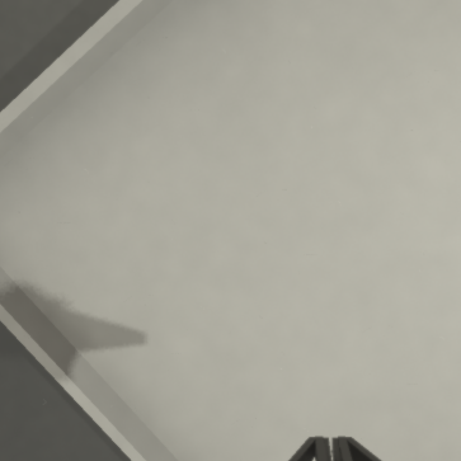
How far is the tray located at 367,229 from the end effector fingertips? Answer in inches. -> Around 2.8 in
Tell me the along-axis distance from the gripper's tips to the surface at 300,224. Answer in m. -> Around 0.054 m
